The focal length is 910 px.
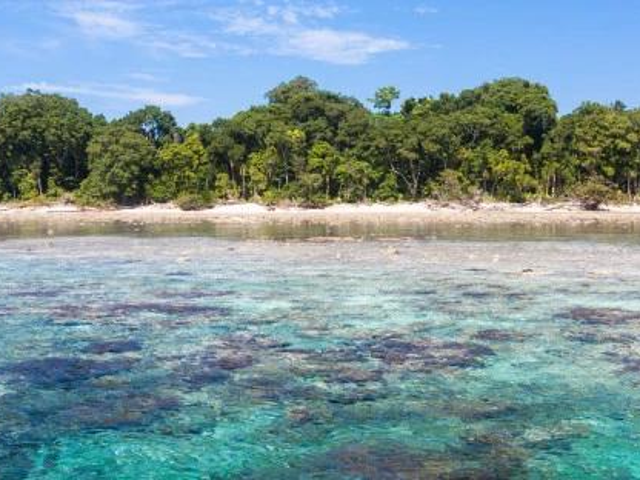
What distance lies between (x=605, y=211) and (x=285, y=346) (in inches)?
2727

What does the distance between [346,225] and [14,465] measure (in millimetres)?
51142

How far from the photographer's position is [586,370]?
11.4 m

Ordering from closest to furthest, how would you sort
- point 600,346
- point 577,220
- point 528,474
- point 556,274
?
point 528,474 → point 600,346 → point 556,274 → point 577,220

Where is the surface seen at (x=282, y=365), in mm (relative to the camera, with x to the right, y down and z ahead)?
(-486, 1643, 11983)

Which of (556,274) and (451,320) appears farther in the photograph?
(556,274)

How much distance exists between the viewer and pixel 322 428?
8952 mm

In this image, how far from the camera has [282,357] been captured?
12516 millimetres

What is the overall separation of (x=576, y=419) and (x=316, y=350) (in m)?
4.65

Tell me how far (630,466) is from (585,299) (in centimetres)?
1063

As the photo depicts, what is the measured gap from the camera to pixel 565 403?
984cm

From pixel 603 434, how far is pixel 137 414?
15.5 feet

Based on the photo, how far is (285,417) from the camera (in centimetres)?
938

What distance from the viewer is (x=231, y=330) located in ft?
49.0

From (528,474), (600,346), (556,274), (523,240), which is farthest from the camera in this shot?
(523,240)

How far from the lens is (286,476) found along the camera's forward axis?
766 cm

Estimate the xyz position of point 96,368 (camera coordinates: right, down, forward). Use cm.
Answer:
(-287, 165, 1186)

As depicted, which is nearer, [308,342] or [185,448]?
[185,448]

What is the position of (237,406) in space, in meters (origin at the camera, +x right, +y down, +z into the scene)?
(-0.88, 1.79, 9.84)

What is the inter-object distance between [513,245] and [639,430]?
27.4 meters

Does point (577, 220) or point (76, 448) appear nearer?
point (76, 448)

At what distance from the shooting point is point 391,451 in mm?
8191

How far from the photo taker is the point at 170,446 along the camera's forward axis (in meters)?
8.56
